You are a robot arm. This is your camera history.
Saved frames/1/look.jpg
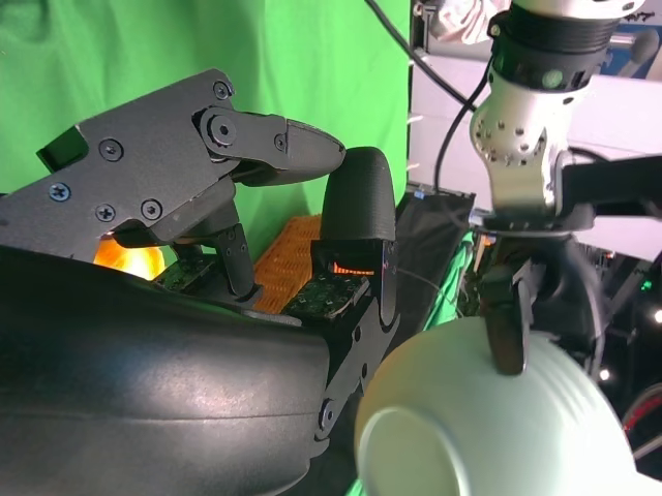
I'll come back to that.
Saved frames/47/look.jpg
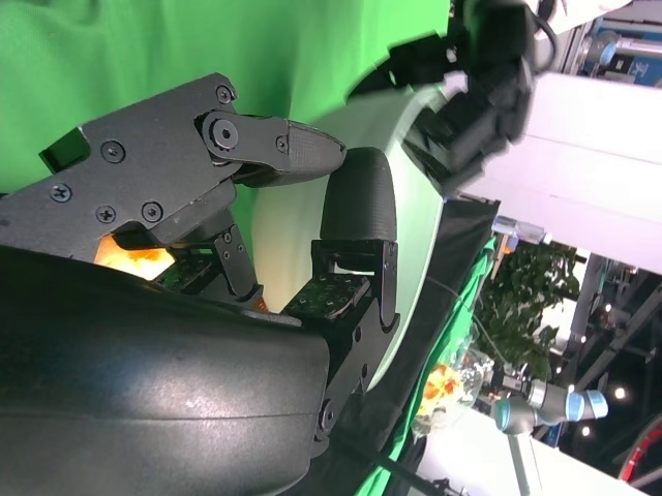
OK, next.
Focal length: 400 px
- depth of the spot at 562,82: 217 cm
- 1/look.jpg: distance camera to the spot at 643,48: 224 cm
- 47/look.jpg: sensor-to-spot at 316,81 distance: 37 cm
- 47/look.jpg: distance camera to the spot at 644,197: 232 cm
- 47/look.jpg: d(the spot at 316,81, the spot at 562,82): 231 cm
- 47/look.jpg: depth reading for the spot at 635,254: 257 cm
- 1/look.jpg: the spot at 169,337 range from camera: 7 cm
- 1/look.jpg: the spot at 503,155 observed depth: 30 cm
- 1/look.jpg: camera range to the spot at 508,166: 30 cm
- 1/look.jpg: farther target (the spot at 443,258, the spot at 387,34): the spot at 443,258
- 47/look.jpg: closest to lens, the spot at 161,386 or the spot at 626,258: the spot at 161,386
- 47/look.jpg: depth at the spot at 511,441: 146 cm
